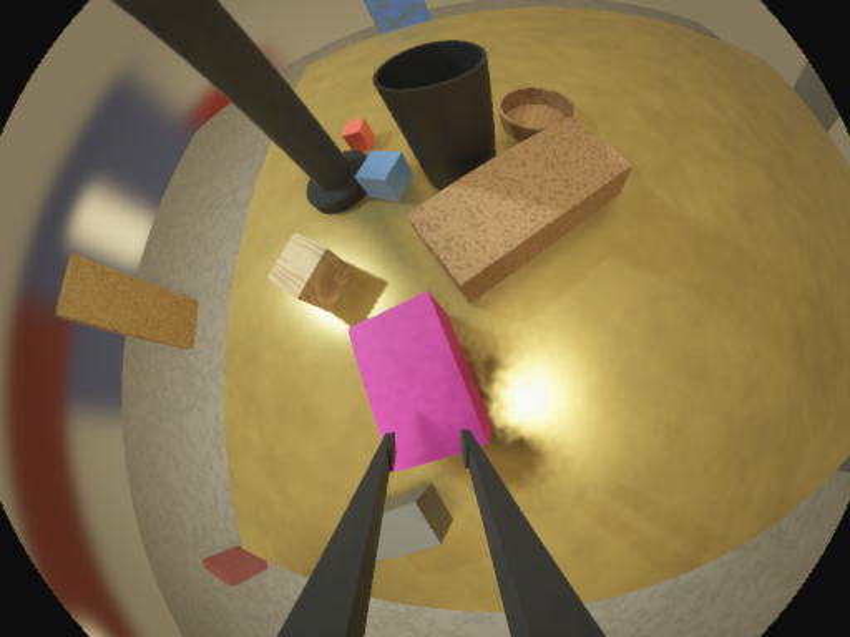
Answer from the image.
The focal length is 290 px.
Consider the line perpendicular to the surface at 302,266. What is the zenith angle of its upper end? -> About 1°
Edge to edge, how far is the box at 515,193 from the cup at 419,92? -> About 1 cm
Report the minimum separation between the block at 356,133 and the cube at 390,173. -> About 5 cm
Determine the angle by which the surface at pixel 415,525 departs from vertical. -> About 89°
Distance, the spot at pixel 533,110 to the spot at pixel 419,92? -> About 21 cm
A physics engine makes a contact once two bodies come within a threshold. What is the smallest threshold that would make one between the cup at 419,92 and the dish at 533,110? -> About 3 cm
